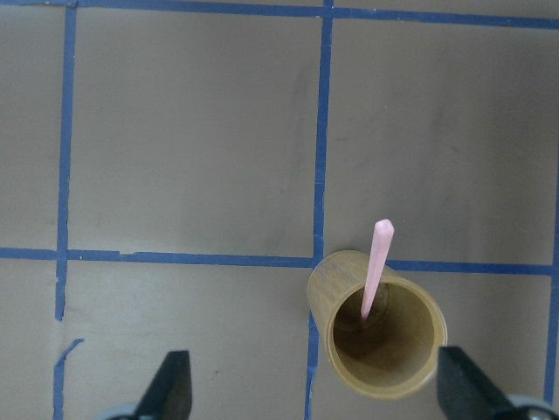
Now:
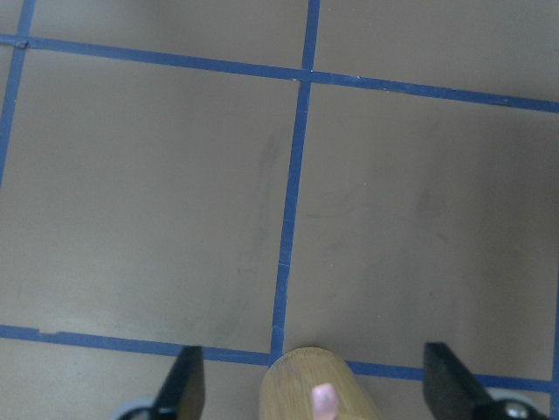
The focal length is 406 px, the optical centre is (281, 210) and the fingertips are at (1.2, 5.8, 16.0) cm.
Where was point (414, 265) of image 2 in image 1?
[431, 175]
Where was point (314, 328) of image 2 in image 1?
[349, 234]
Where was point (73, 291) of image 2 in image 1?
[145, 218]
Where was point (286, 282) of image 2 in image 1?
[322, 197]
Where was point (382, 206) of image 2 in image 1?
[401, 126]
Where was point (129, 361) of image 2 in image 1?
[198, 272]
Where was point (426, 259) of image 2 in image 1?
[442, 169]
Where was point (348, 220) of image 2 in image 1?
[373, 140]
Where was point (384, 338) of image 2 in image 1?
[408, 238]
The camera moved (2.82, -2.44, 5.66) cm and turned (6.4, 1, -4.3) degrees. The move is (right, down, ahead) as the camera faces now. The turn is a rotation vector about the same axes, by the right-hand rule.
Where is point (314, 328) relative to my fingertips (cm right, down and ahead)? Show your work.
Same point in image 1: (349, 234)
Lens distortion: small
Without the rotation = (349, 234) rotated by (-6.4, -1, 4.3) degrees = (339, 285)
Shift in y = 285 - 328 = -43 px
Pixels from centre = 285 - 210 = 75 px
Depth = (focal length * move down - pixels from centre * move ahead) / shift = (406 * (-2.44) - 75 * 5.66) / (-43) = (-990.64 - 424.5) / (-43) = -1415.14 / (-43) = 32.9 cm
Right of the camera = (x - centre x) * depth / focal length = (314 - 281) * 32.9 / 406 = 2.7 cm
Down from the camera = (y - centre y) * depth / focal length = (328 - 210) * 32.9 / 406 = 9.6 cm
From the fingertips = (right, down, depth) - fingertips = (2.7, 9.6, 32.9) - (1.2, 5.8, 16.0) = (1.5, 3.8, 16.9) cm
Would the fingertips close on that exact spot? no
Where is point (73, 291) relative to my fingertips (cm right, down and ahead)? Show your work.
Same point in image 1: (145, 218)
Lens distortion: small
Without the rotation = (145, 218) rotated by (-6.4, -1, 4.3) degrees = (134, 253)
Shift in x = 134 - 73 = 61 px
Pixels from centre = 134 - 281 = -147 px
Depth = (focal length * move right - pixels from centre * move ahead) / shift = (406 * 2.82 - (-147) * 5.66) / 61 = (1144.92 - (-832.02)) / 61 = 1976.94 / 61 = 32.4 cm
Right of the camera = (x - centre x) * depth / focal length = (73 - 281) * 32.4 / 406 = -16.6 cm
Down from the camera = (y - centre y) * depth / focal length = (291 - 210) * 32.4 / 406 = 6.5 cm
From the fingertips = (right, down, depth) - fingertips = (-16.6, 6.5, 32.4) - (1.2, 5.8, 16.0) = (-17.8, 0.7, 16.4) cm
Would the fingertips close on that exact spot? no
